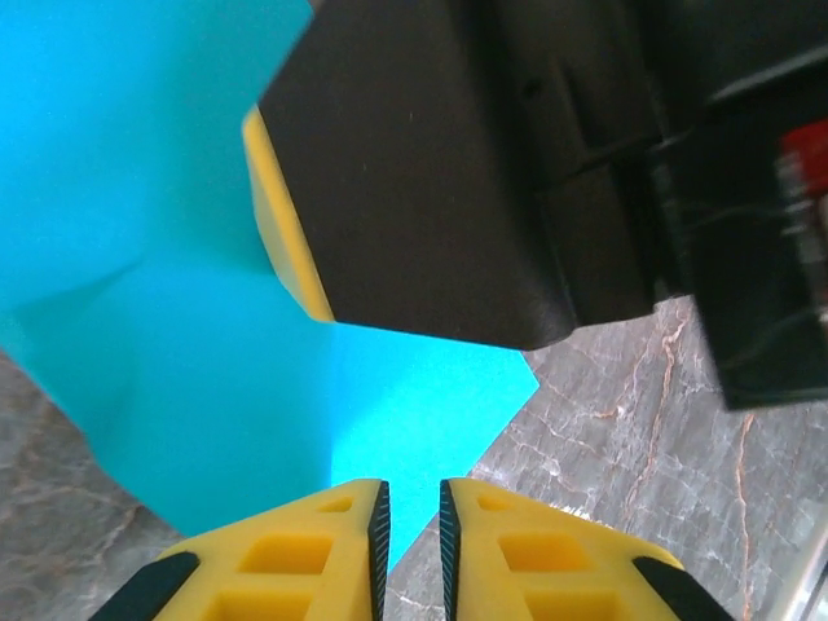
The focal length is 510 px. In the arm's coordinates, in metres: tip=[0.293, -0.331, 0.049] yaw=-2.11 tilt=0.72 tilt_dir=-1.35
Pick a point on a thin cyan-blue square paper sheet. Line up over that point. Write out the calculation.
Thin cyan-blue square paper sheet: at (225, 406)
Spot straight below the gripper: (338, 458)
Error right in the image ~ -0.026 m
Error up in the image ~ 0.016 m
Image right, in the arm's axes = (cos(yaw), sin(yaw)) = (cos(-2.11), sin(-2.11)) = (-0.513, -0.858)
Image up, in the arm's axes = (-sin(yaw), cos(yaw)) = (0.858, -0.513)
Move = error right * image right + error up * image up = -0.026 * (-0.513, -0.858) + 0.016 * (0.858, -0.513) = (0.027, 0.014) m
Goal = tip + move = (0.293, -0.331) + (0.027, 0.014) = (0.320, -0.317) m
Length of the move = sqrt(0.027**2 + 0.014**2) = 0.030 m
Lined up before the move (within 0.02 m)? 0.030 >= 0.02, so no
